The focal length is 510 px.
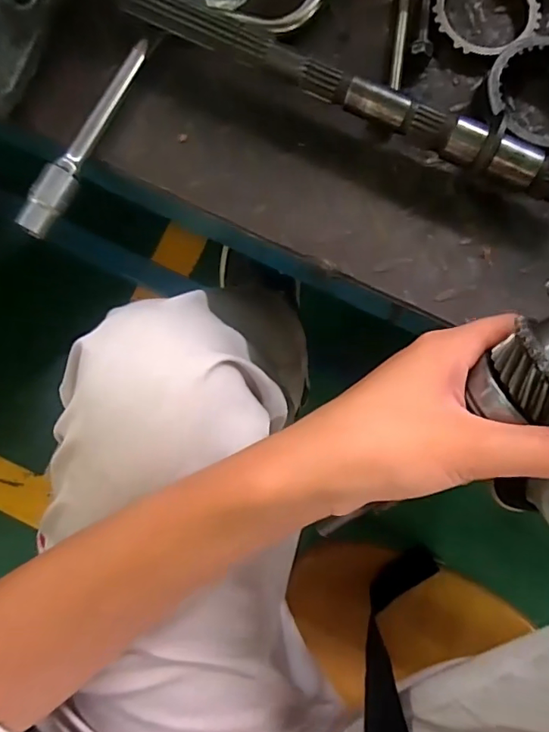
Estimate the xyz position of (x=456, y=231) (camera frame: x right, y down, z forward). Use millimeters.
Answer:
(109, -80, 301)

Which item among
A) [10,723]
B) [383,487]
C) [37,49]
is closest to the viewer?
[383,487]

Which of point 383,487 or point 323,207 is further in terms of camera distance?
point 323,207

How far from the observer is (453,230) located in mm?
301

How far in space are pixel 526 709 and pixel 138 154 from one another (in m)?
0.421

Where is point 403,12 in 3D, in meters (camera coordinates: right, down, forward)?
(0.080, -0.218, 0.314)

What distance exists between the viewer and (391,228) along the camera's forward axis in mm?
301

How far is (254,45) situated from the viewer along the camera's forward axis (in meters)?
0.280

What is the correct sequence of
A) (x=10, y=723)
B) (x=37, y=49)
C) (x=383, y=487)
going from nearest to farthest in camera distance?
(x=383, y=487) < (x=10, y=723) < (x=37, y=49)

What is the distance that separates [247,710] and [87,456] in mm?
208

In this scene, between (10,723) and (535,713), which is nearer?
(10,723)

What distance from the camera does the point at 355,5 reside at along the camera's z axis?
318mm

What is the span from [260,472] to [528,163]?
222 mm

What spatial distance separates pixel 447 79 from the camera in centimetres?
31.6

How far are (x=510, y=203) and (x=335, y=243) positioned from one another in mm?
114

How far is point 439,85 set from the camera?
0.315 m

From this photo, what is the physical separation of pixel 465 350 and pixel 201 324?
0.150m

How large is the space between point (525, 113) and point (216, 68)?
0.627 feet

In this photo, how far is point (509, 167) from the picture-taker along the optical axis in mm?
276

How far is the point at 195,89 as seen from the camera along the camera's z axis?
0.306m

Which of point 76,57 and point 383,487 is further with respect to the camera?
point 76,57

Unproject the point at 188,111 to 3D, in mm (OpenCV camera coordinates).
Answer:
(-51, -152, 305)

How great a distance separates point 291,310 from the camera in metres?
0.630
